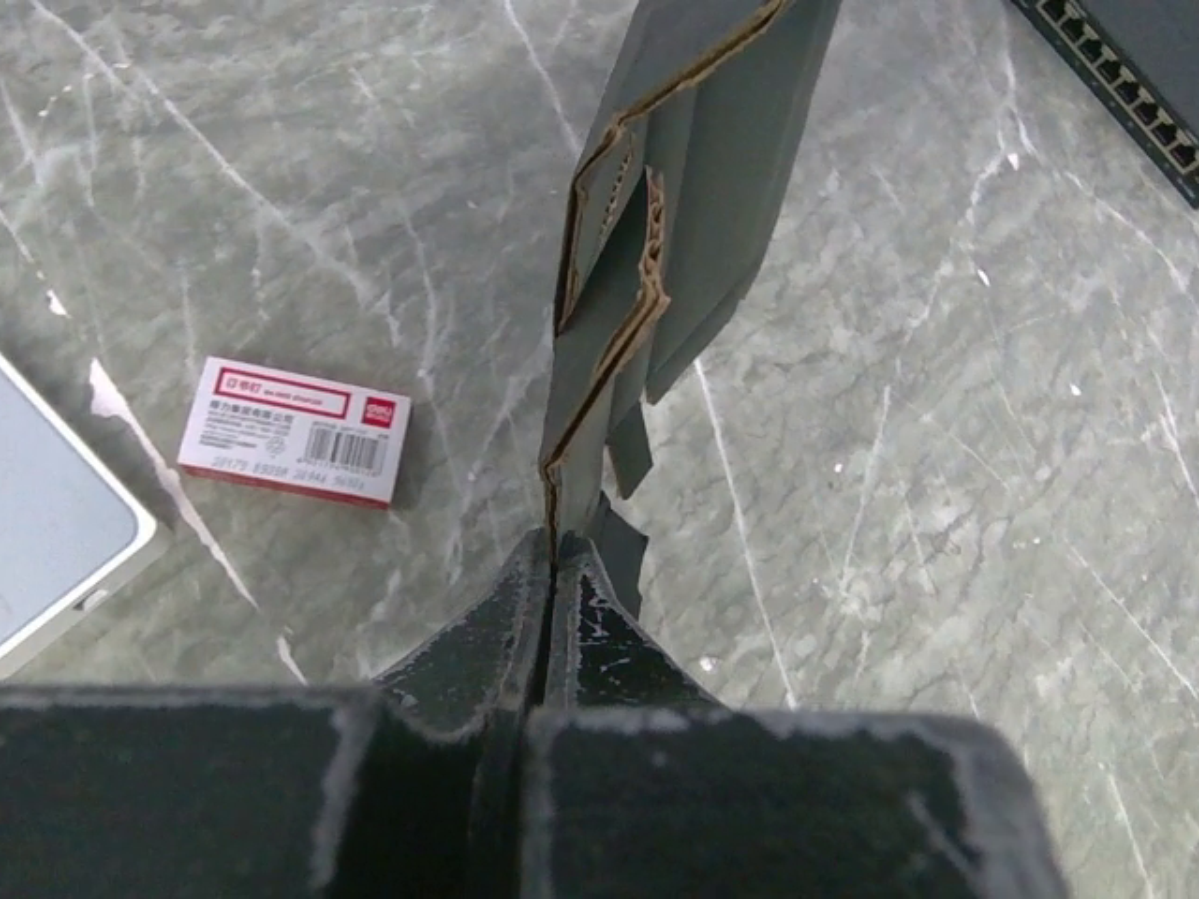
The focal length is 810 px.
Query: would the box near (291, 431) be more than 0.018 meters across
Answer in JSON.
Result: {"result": true}
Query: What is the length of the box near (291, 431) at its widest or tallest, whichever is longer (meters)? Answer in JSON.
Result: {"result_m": 0.068}
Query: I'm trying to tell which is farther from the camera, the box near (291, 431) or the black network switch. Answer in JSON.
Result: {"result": "black network switch"}
